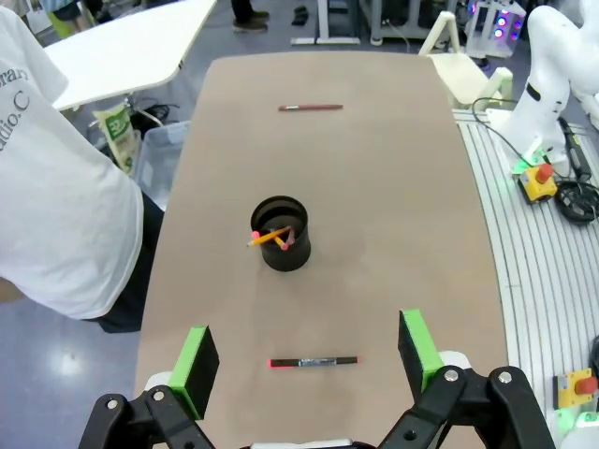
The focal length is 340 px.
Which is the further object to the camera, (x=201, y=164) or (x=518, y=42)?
(x=518, y=42)

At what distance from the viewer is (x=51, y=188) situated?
0.47 m

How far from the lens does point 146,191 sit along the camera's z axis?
1.74 metres

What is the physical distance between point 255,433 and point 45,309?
1.80m

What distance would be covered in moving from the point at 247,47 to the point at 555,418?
2915mm

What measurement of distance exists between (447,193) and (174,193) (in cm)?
52.9

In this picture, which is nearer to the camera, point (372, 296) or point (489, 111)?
point (372, 296)

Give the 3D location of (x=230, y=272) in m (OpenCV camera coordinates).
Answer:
(-0.119, 0.067, 0.555)

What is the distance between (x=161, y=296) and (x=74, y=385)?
1.40 metres

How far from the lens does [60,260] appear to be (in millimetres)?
521

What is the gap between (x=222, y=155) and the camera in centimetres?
67.2

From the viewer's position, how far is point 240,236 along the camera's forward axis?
23.05 inches

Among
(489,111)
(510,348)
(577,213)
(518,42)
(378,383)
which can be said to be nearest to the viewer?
(378,383)

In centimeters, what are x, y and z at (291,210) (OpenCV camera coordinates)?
(-1.6, -3.3, 50.8)

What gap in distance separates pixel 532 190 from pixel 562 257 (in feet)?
0.60

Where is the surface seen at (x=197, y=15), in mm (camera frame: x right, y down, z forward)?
(-378, -781, 1005)

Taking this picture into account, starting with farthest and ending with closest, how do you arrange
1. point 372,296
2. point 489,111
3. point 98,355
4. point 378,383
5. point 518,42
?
1. point 518,42
2. point 98,355
3. point 489,111
4. point 372,296
5. point 378,383

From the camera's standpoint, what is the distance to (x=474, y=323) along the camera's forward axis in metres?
0.48

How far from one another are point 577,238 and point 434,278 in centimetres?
51.5

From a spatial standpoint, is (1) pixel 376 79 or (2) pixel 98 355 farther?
(2) pixel 98 355

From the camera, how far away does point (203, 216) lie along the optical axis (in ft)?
2.00

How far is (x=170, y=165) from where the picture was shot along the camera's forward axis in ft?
6.19

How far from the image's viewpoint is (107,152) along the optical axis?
5.754 ft
